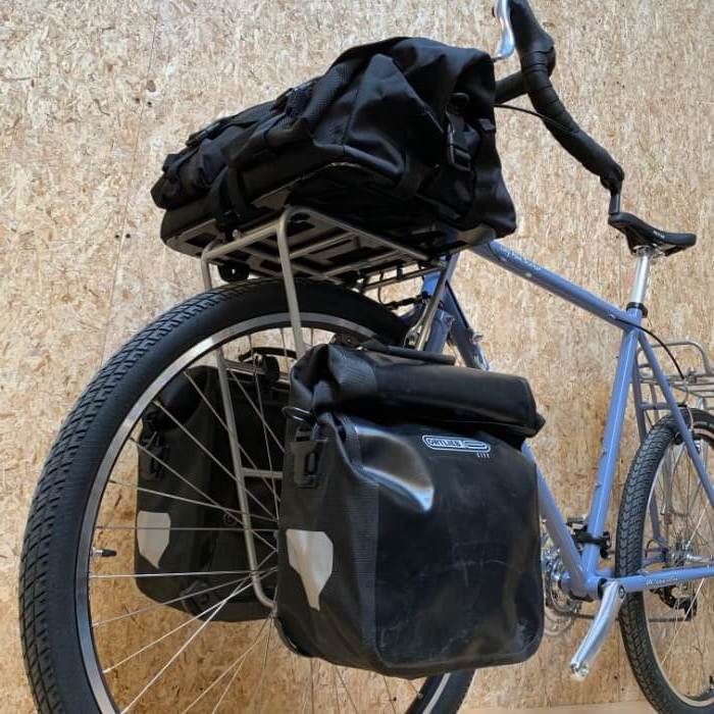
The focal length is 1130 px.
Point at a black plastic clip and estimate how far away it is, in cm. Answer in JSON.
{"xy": [457, 143], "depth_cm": 128.8}
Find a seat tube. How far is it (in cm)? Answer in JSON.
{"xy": [616, 410], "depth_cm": 183.3}
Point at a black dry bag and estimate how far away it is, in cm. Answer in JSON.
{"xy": [350, 150], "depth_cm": 121.0}
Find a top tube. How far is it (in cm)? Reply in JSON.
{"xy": [557, 286], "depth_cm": 167.9}
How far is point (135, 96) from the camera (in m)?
1.726
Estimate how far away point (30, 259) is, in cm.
162.0
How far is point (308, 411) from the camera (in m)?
1.227
